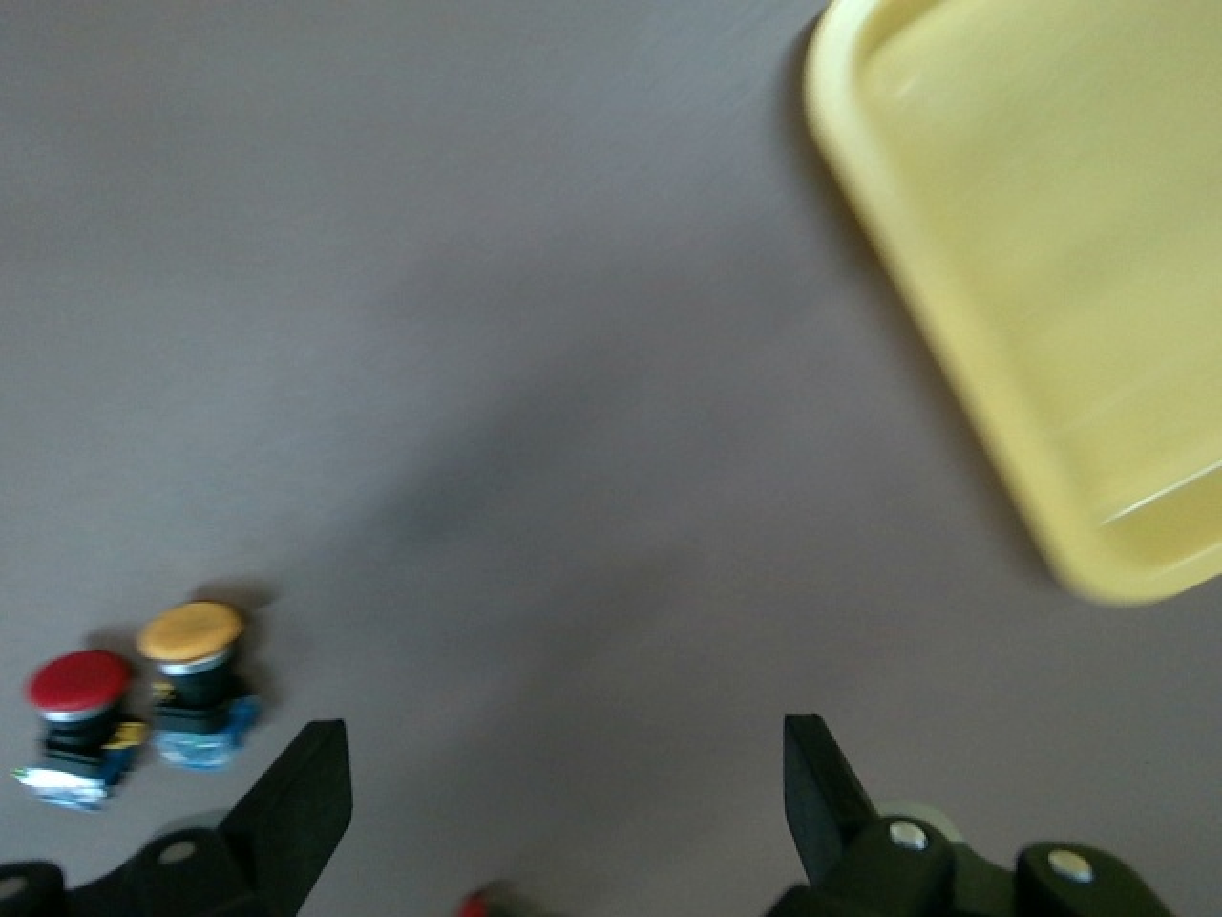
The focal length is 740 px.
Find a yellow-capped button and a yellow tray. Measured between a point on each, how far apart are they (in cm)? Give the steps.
Yellow-capped button: pixel (193, 652), depth ≈ 33.4 cm
Yellow tray: pixel (1032, 211), depth ≈ 27.3 cm
Difference in the image plane ≈ 39.1 cm
Depth difference = 33.4 - 27.3 = 6.1 cm
Total distance = √(difference in the image plane² + depth difference²) = √(39.1² + 6.1²) = 39.6 cm
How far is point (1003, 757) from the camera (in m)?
0.362
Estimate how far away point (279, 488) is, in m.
0.333
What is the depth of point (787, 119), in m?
0.267
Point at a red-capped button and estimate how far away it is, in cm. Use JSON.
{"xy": [79, 698], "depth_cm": 34.7}
